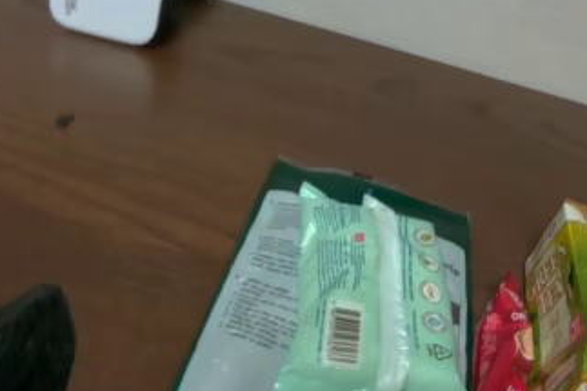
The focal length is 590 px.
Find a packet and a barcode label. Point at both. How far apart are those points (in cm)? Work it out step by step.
Packet: pixel (504, 351), depth ≈ 29.6 cm
Barcode label: pixel (342, 322), depth ≈ 26.2 cm
Gap across the image ≈ 8.5 cm
Depth gap = 29.6 − 26.2 = 3.4 cm
Total distance = √(gap across the image² + depth gap²) = √(8.5² + 3.4²) = 9.2 cm
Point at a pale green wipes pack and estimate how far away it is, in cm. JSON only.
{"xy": [375, 344], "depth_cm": 25.9}
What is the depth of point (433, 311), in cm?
28.4
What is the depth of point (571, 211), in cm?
34.4
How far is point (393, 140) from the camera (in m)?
0.470
